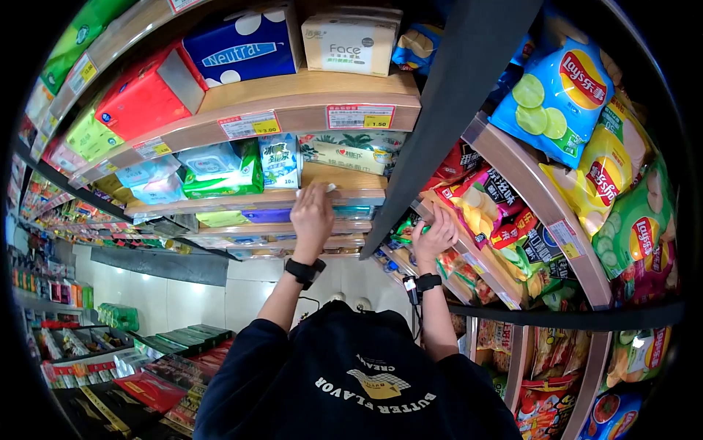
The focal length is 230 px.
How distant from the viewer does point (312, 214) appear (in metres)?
0.377

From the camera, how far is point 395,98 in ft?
0.676

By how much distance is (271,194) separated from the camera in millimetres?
457

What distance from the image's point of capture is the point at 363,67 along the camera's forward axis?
215mm

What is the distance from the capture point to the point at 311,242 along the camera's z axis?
1.282 feet

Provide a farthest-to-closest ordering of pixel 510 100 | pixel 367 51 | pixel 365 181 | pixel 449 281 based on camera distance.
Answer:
1. pixel 449 281
2. pixel 365 181
3. pixel 367 51
4. pixel 510 100

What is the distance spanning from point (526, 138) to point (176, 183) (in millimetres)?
610

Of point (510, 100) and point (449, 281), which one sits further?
point (449, 281)

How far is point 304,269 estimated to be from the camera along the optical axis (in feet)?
1.288

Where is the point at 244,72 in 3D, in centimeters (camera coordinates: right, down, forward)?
(-13.3, -19.2, 21.3)

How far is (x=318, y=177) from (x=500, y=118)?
36.8 centimetres

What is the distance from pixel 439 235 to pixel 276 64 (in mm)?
411

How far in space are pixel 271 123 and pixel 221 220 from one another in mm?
515

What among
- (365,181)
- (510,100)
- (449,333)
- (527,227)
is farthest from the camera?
(365,181)

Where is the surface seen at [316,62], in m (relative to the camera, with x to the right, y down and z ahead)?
(-0.040, -0.194, 0.218)

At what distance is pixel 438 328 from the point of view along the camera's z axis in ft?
1.219

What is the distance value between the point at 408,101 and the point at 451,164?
19.5cm

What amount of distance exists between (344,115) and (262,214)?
0.473 metres

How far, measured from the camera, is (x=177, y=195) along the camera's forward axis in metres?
0.396

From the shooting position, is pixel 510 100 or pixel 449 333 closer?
pixel 510 100

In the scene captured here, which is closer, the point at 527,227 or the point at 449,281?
the point at 527,227

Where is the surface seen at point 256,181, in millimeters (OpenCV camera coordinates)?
(-185, -85, 415)

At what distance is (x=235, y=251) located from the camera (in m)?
1.136
